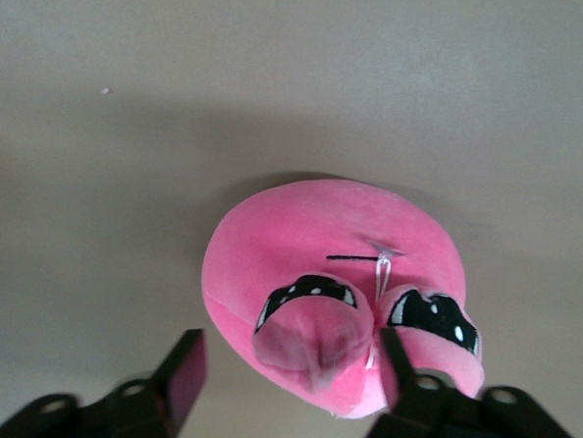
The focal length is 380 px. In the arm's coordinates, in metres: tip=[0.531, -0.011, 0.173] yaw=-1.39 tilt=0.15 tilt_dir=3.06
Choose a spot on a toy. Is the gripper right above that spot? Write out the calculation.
Toy: pixel (319, 263)
Going straight down, the gripper lands at: (291, 342)
Offset right in the image ≈ 0.011 m
Offset up in the image ≈ 0.016 m
Image right, in the arm's axes = (cos(yaw), sin(yaw)) = (cos(-1.39), sin(-1.39)) = (0.180, -0.984)
Image up, in the arm's axes = (-sin(yaw), cos(yaw)) = (0.984, 0.180)
Move = offset right × image right + offset up × image up = 0.011 × (0.180, -0.984) + 0.016 × (0.984, 0.180) = (0.018, -0.008) m
Target = tip + move = (0.531, -0.011) + (0.018, -0.008) = (0.549, -0.019) m
Length of the move = √(0.018² + (-0.008)²) = 0.01970 m
Lined up (within 0.02 m)? 0.01970 < 0.02, so yes
